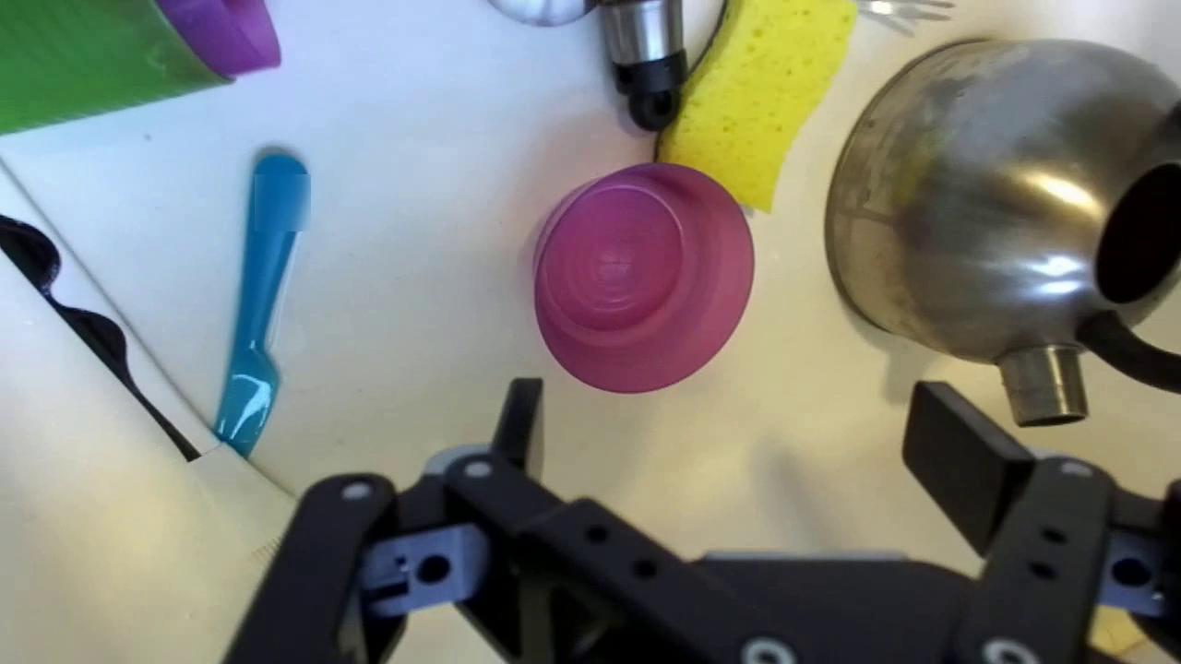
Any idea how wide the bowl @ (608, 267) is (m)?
0.113 m.
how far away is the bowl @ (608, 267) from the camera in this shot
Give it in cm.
36.5 cm.
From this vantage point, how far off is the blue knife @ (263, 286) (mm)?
308 mm.
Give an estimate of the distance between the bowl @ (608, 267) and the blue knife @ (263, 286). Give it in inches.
6.6 in.
